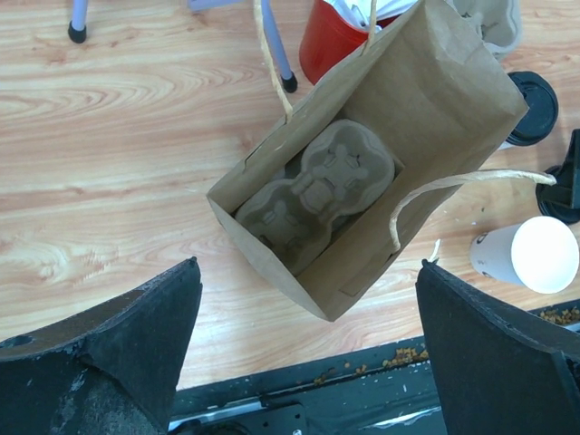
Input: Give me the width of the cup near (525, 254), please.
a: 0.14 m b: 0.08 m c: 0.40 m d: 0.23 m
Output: b
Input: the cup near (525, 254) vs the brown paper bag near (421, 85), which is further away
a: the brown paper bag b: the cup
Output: b
